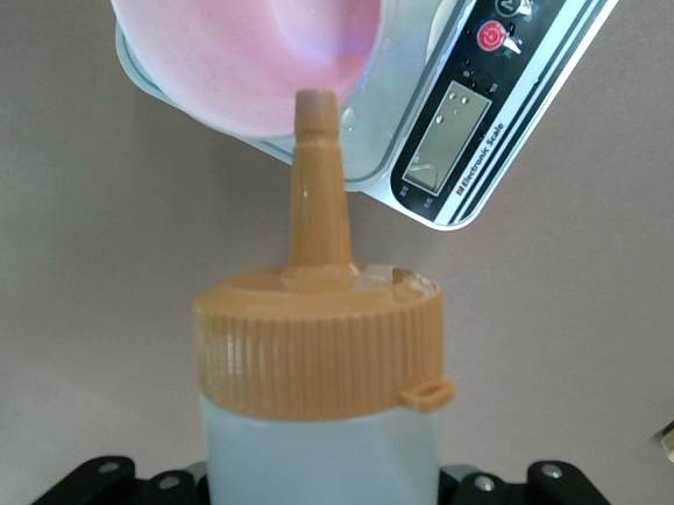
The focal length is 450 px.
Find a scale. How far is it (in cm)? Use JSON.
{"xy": [469, 66], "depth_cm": 20.4}
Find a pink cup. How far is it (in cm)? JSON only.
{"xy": [231, 55], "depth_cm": 15.9}
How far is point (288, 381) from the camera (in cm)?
7.6
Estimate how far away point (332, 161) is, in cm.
21.1
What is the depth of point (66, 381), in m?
0.442
